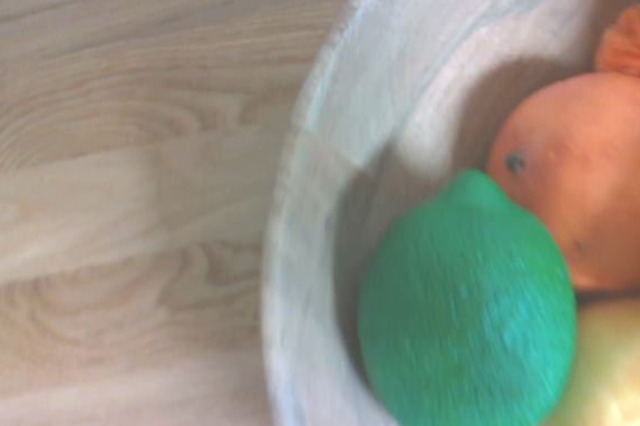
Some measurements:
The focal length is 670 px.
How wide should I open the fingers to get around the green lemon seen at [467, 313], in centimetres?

7.1

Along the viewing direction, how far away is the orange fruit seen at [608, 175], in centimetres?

21.2

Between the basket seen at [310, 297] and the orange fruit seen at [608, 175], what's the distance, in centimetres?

10.0

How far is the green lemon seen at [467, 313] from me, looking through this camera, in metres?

0.192

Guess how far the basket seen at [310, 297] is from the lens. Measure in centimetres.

20.3

